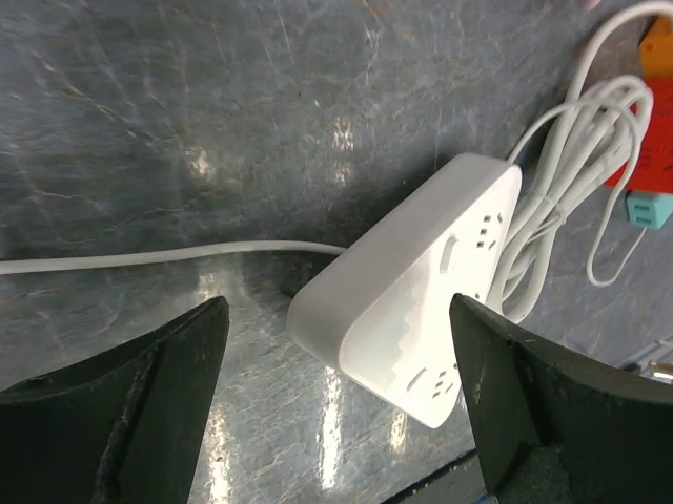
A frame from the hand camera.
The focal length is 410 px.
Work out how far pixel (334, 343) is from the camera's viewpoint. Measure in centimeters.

About 14.1 centimetres from the camera.

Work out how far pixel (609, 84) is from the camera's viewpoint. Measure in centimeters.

About 24.2 centimetres from the camera.

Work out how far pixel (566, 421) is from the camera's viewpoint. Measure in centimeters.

About 7.2 centimetres from the camera.

